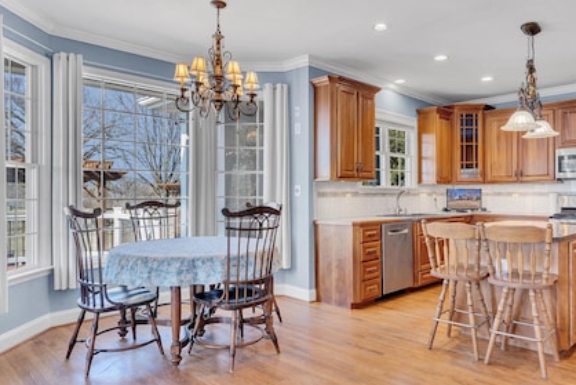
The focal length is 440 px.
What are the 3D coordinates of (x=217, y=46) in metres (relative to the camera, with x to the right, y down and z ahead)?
(-0.50, -1.06, 3.27)

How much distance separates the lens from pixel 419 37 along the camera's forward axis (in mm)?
4150

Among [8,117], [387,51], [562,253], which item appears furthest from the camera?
[387,51]

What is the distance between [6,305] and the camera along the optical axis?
130 inches

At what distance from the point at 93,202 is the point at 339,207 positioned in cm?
264

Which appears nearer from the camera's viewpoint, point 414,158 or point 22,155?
point 22,155

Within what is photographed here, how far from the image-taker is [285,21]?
12.6 ft

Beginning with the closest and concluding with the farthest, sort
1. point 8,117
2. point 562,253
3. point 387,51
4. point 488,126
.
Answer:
point 562,253 → point 8,117 → point 387,51 → point 488,126

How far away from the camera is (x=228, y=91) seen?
11.6 ft

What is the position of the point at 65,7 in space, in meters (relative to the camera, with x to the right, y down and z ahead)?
(-1.74, -1.46, 3.66)

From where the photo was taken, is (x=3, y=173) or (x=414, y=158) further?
(x=414, y=158)

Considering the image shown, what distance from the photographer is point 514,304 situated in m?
3.26

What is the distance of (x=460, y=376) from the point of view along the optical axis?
2.76 m

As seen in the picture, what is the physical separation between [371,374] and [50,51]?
148 inches

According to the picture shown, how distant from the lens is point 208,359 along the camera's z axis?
10.5ft

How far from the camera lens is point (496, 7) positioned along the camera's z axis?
3405 millimetres

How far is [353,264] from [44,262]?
111 inches

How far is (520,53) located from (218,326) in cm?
408

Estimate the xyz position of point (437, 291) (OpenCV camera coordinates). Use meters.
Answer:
(1.81, 1.19, 5.23)

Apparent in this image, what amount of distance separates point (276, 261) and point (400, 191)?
337cm

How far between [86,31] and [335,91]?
2461mm

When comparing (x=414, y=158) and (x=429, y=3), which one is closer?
(x=429, y=3)

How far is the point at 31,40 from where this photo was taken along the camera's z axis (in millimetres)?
3819
